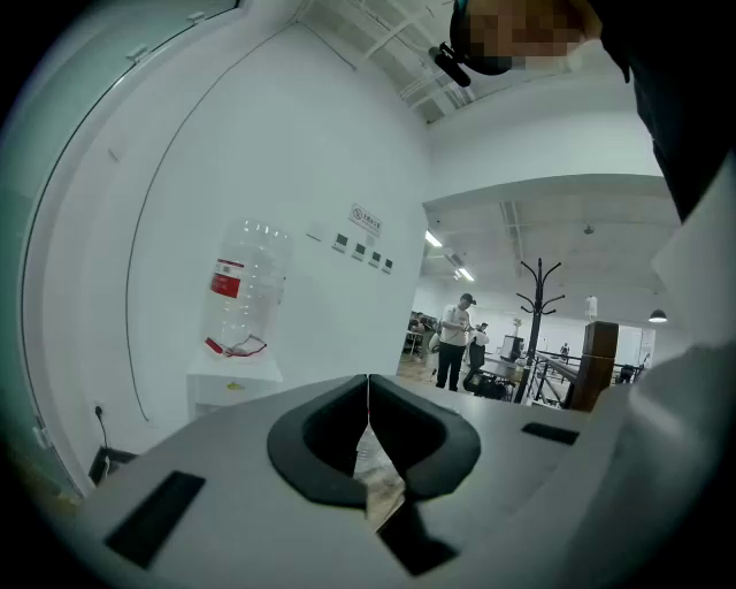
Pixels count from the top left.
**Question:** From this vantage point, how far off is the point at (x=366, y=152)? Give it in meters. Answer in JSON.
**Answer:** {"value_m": 1.007}

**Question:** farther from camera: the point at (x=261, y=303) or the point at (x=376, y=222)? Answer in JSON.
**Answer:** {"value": "point at (x=376, y=222)"}

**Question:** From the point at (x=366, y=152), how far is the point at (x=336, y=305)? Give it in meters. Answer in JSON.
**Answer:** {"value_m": 1.056}

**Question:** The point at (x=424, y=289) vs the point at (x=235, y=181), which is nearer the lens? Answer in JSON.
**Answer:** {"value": "point at (x=235, y=181)"}

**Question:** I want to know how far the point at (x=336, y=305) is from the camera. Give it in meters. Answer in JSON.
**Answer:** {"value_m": 0.939}

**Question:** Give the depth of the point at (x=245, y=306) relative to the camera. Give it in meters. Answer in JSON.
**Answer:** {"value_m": 0.457}

